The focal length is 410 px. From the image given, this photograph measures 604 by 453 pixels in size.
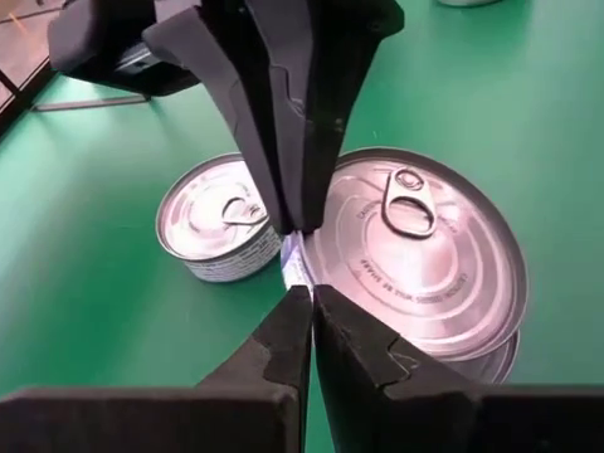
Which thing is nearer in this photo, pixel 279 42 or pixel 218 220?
pixel 279 42

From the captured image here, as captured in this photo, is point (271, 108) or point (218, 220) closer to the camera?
point (271, 108)

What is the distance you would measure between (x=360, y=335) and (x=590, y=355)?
0.160m

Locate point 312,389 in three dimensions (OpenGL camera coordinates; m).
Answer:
(0.005, -0.082, -0.205)

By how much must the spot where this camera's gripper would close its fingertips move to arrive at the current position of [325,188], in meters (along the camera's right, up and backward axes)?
(0.005, 0.033, -0.028)

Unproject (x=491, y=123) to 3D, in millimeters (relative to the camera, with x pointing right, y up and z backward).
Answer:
(123, 67, -274)

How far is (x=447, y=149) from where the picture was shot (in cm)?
27.1

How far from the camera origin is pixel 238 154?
0.278 meters

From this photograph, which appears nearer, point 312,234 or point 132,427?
point 132,427

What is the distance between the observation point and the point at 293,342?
7.1 centimetres

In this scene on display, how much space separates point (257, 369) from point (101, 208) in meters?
0.328

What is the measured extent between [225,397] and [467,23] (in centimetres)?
38.4

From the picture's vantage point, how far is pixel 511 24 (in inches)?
12.85

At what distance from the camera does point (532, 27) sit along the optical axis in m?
0.317

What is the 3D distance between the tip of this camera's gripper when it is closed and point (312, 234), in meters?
0.033

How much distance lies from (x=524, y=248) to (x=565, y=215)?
0.029 meters

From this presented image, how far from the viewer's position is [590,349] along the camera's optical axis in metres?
0.184

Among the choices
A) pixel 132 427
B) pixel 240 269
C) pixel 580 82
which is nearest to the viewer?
pixel 132 427

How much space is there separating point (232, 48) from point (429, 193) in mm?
86

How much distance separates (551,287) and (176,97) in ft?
1.180

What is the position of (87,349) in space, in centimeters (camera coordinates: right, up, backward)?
(-14.2, -8.1, -25.7)

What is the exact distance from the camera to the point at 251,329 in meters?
0.234

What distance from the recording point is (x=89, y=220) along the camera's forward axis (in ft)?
1.098

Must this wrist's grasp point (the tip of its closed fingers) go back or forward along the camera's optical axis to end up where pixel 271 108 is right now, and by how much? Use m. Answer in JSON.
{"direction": "forward", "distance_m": 0.029}

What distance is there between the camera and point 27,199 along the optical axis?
38.4 centimetres

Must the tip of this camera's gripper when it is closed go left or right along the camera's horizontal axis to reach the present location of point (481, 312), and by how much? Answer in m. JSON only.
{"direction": "right", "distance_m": 0.056}

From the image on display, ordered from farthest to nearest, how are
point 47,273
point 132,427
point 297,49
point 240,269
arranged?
point 47,273, point 240,269, point 297,49, point 132,427
